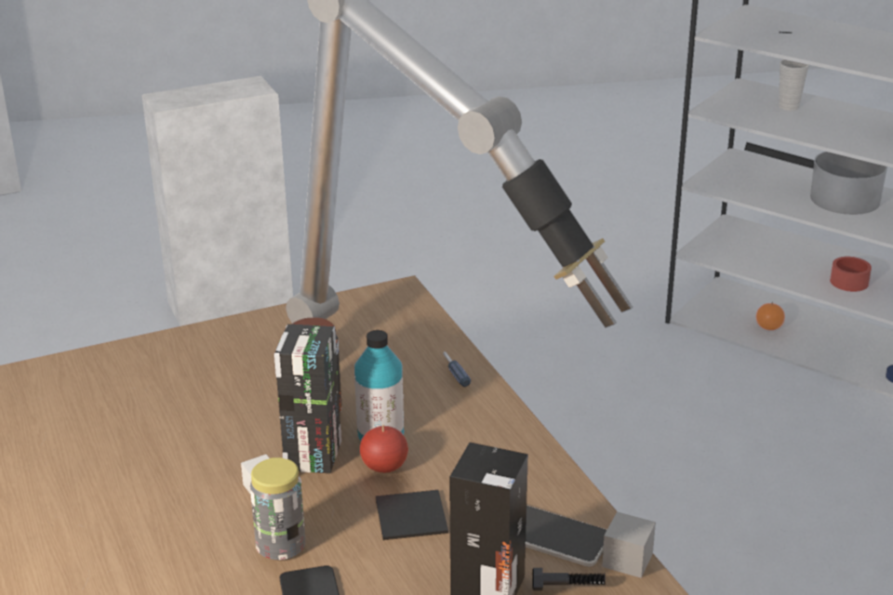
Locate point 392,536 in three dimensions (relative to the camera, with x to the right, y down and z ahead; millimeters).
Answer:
(-71, 311, 1779)

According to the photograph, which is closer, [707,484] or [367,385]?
[367,385]

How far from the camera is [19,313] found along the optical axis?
12.027ft

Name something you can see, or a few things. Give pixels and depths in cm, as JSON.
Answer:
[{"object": "bottle", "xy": [379, 386], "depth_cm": 190.3}, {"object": "tile", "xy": [411, 514], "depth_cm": 181.6}]

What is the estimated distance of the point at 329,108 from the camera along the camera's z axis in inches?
74.20

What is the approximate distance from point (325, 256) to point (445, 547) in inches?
19.64

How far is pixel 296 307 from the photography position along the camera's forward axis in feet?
6.840

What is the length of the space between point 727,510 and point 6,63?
3026 millimetres

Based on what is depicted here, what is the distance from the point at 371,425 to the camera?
1.939 meters

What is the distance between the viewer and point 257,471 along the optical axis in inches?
67.26

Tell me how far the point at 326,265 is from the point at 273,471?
17.01 inches

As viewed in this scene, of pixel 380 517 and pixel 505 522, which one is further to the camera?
pixel 380 517

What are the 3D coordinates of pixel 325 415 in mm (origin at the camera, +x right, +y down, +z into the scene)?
(-164, 159, 1853)

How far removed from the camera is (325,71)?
185.4 cm

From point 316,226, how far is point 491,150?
0.393 metres

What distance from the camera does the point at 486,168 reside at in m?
4.440

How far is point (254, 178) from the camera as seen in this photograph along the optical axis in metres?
3.480

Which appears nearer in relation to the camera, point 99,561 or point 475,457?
point 475,457
